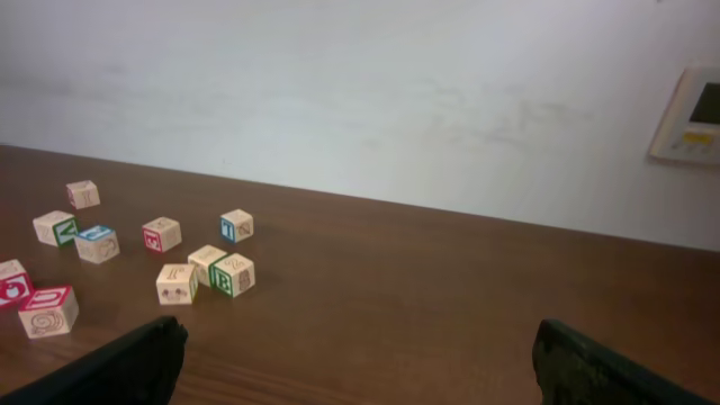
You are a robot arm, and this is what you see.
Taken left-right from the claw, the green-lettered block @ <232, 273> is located 13 cm left.
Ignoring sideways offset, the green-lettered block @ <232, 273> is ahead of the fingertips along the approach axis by 24 cm.
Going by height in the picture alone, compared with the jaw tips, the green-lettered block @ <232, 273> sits higher.
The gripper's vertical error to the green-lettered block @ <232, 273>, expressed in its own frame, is 15 cm down.
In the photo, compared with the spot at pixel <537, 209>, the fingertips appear lower.
